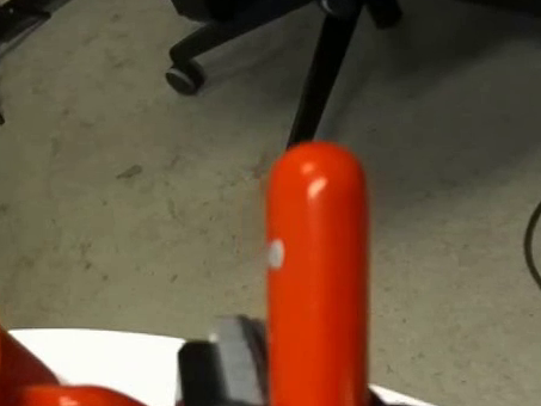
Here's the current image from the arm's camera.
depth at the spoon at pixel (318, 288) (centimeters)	11.9
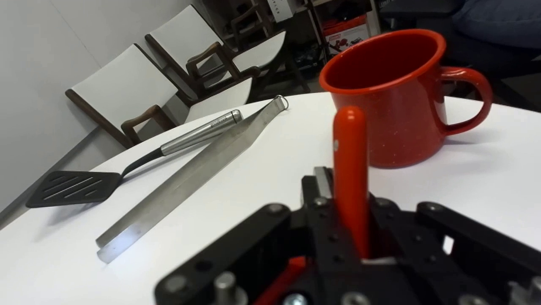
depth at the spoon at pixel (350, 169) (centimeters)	11.6
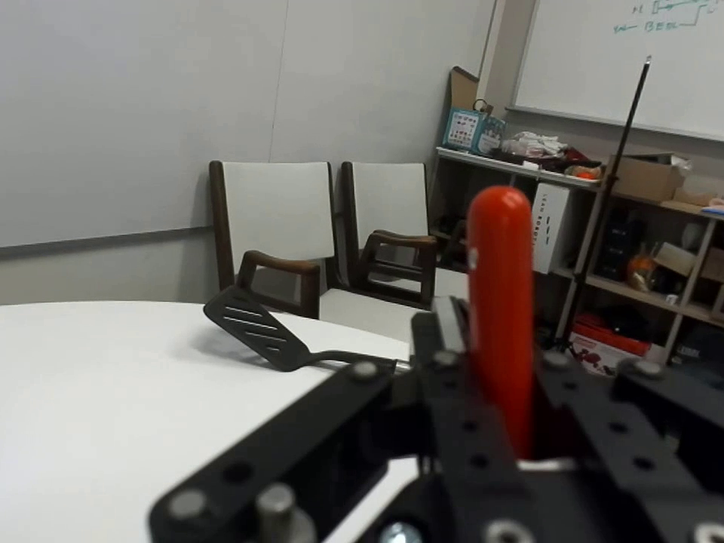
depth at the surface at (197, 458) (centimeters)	40.0
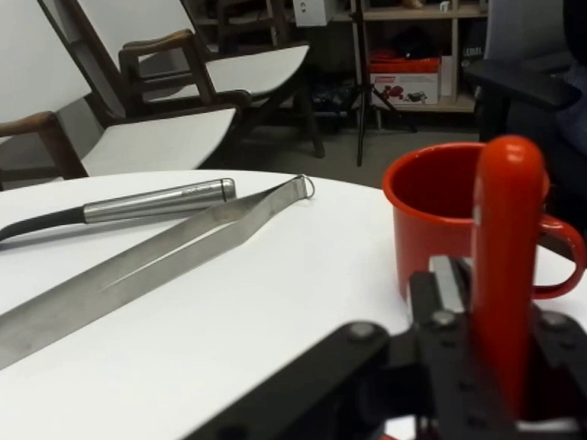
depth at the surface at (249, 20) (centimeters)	234.4
